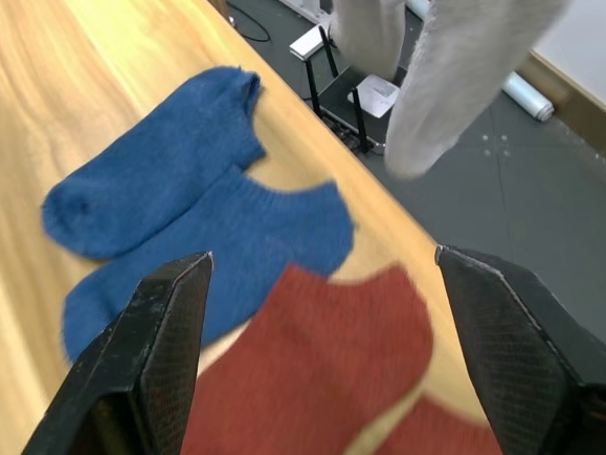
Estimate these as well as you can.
Prompt: I'm trying to figure out if the point at (523, 348) or the point at (337, 247) is closer to the camera. Which? Answer in a sentence.
Response: The point at (523, 348) is closer.

Prompt: I'm trying to figure out if the point at (41, 70) or the point at (399, 402) is closer to the camera. Which? Answer in a sentence.
Response: The point at (399, 402) is closer.

Prompt: I'm trying to figure out if the point at (260, 218) or the point at (262, 96) is closer to the camera. Which? Answer in a sentence.
Response: The point at (260, 218) is closer.

Prompt: Please tell me the depth of the point at (336, 232) as seen from the camera. Answer in a sentence.
Response: The camera is 25.6 centimetres from the point at (336, 232).

Prompt: Quick check: how far is the point at (262, 96) from the point at (523, 348)? Answer in a sentence.
Response: The distance is about 27.3 centimetres.

Prompt: Distance from the point at (337, 247) to the point at (41, 70)? Answer in a sentence.
Response: They're about 30.4 centimetres apart.

